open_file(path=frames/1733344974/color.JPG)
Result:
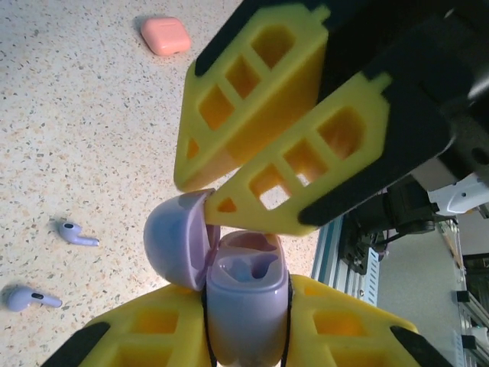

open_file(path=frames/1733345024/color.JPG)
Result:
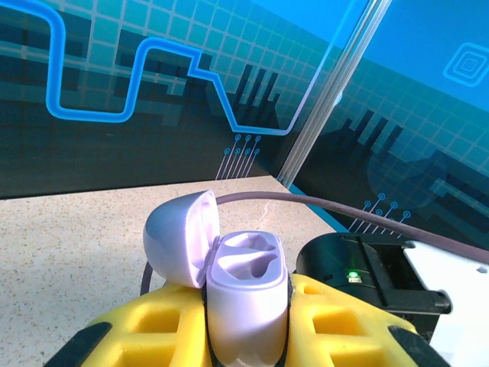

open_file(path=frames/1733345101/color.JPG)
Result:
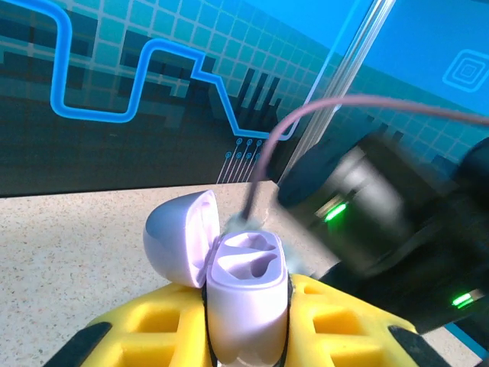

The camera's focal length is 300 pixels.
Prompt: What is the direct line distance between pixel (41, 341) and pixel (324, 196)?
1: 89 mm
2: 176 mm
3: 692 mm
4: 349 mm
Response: 4

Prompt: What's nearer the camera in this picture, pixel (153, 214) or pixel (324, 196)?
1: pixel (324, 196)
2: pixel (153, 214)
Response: 2

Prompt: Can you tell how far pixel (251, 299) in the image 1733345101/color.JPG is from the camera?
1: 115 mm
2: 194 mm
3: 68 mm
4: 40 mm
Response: 3

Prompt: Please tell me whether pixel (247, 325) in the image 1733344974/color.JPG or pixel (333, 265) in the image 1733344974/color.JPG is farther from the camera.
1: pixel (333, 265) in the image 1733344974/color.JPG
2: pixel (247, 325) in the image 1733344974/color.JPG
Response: 1

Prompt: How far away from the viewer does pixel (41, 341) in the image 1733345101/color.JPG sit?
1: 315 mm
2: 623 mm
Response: 1

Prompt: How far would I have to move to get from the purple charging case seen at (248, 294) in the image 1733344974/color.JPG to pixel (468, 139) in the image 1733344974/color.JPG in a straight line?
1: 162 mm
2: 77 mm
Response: 2

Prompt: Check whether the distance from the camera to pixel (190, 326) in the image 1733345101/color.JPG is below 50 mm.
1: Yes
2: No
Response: 2

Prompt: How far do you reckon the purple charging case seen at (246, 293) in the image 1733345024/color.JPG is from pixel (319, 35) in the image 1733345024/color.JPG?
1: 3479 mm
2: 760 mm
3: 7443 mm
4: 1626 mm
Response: 2

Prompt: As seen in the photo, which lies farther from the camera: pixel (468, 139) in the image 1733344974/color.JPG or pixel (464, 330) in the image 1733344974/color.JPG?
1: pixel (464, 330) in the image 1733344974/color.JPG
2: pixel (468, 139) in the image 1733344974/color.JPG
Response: 1

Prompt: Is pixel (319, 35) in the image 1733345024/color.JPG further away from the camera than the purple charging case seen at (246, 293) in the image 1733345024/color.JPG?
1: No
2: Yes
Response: 2

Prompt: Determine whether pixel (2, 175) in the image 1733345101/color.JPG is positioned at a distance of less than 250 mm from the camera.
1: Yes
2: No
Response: 2

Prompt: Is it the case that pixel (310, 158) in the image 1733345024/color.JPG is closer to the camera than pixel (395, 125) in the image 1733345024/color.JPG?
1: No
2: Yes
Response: 1

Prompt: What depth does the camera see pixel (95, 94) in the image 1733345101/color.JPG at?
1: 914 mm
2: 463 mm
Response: 2

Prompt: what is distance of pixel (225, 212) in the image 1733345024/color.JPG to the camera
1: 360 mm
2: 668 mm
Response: 2

